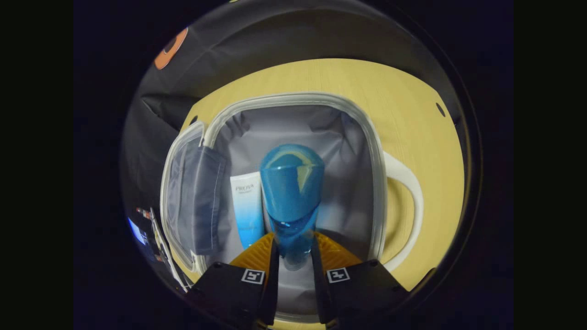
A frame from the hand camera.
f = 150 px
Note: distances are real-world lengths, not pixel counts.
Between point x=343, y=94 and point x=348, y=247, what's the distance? Looks like 11.9 in.
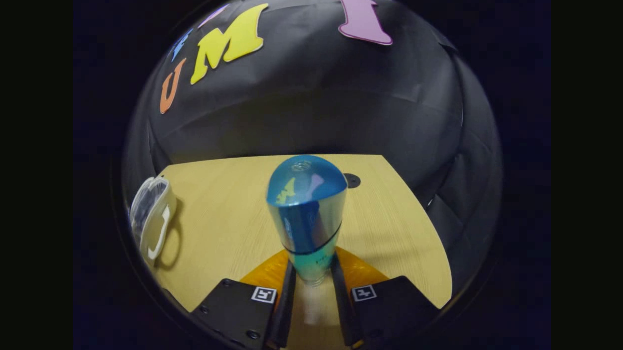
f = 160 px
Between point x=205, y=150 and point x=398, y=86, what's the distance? Looks like 27.8 in.
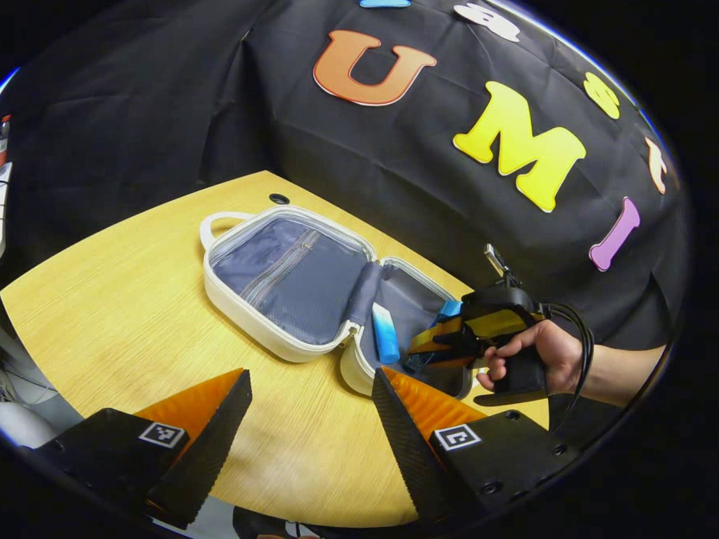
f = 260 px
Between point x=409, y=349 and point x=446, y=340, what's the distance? Looks like 3.2 in.
